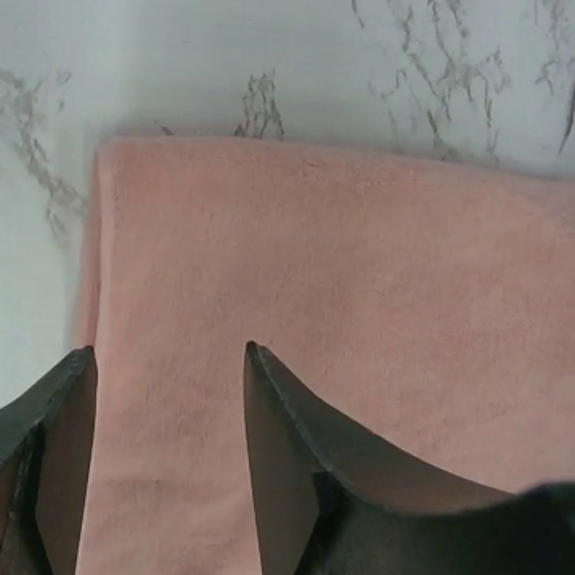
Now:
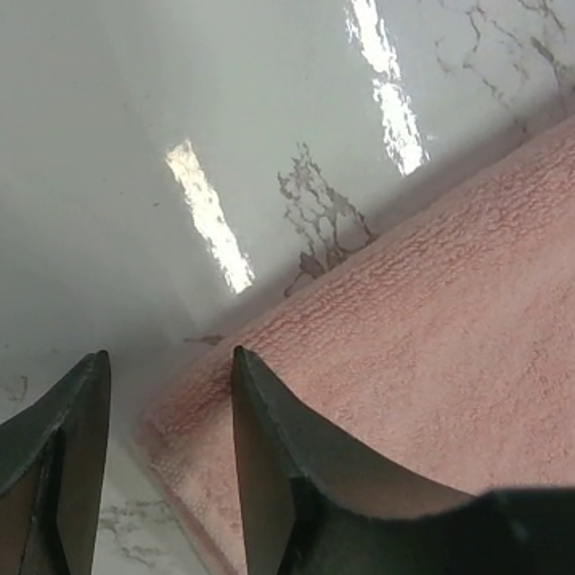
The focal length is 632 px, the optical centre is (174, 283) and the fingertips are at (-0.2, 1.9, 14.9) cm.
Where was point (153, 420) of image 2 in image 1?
[100, 155]
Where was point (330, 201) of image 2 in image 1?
[270, 109]
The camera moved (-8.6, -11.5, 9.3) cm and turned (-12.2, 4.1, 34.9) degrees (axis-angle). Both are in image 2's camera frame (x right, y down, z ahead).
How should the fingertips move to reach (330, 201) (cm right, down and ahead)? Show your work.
Same point in image 1: (270, 109)
Lens distortion: small
Without the rotation = (270, 109) rotated by (12.2, -4.1, -34.9) degrees = (64, -51)
Parallax in x = 64 - 330 = -266 px
Pixels from centre = 64 - 174 = -110 px
Depth = (focal length * move right - pixels from centre * move ahead) / parallax = (632 * (-8.6) - (-110) * 9.3) / (-266) = (-5435.2 - (-1023)) / (-266) = -4412.2 / (-266) = 16.6 cm
Right of the camera = (x - centre x) * depth / focal length = (330 - 174) * 16.6 / 632 = 4.1 cm
Down from the camera = (y - centre y) * depth / focal length = (201 - 283) * 16.6 / 632 = -2.2 cm
Offset = (right, down, depth) - fingertips = (4.1, -2.2, 16.6) - (-0.2, 1.9, 14.9) = (4.3, -4.1, 1.7) cm
Between the fingers? no
